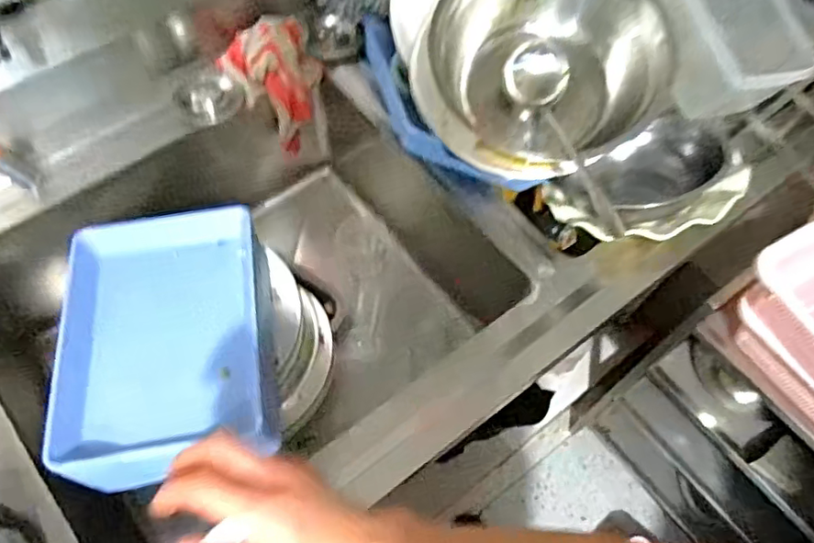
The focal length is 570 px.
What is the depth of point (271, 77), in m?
0.705
